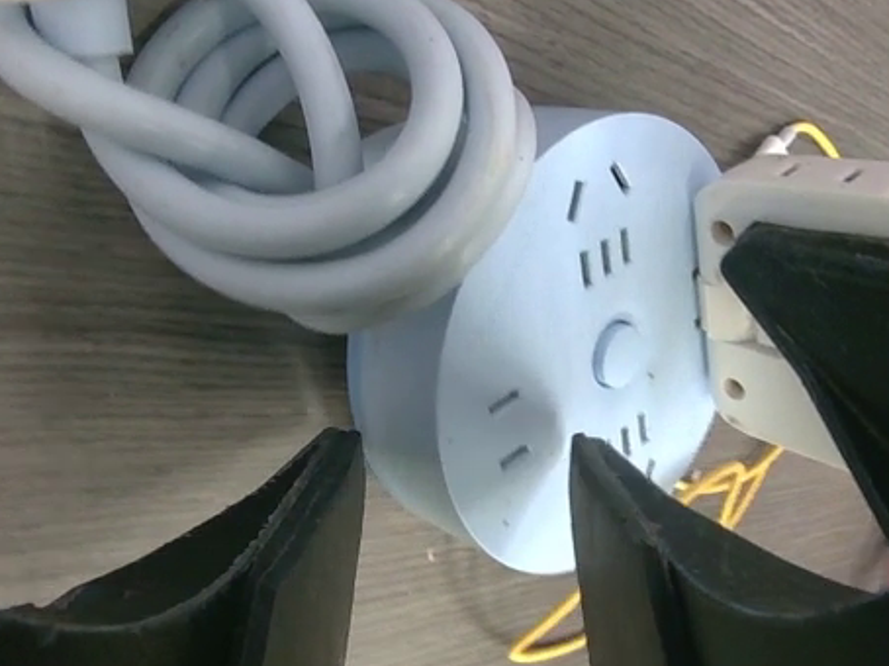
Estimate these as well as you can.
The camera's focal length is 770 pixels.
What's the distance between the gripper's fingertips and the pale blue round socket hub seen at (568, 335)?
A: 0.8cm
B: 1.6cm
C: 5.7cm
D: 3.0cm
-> D
